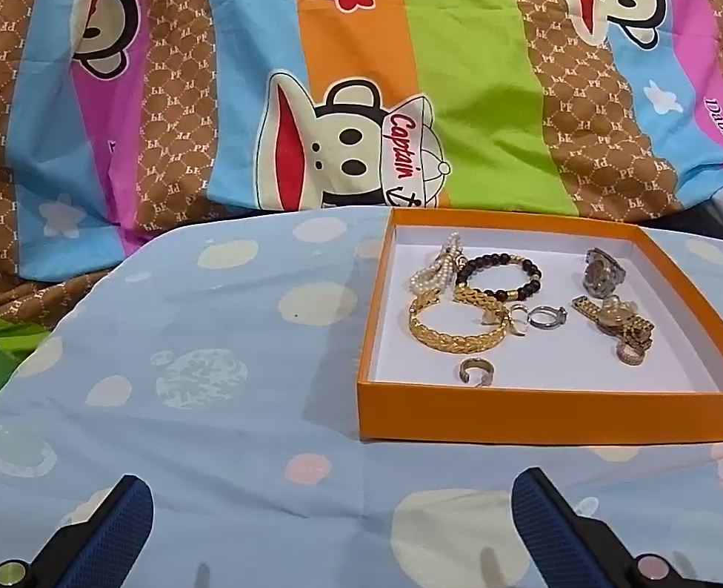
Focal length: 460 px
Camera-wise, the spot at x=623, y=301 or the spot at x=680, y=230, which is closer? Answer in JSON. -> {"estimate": "spot at x=623, y=301"}
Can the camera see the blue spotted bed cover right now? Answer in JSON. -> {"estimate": true}
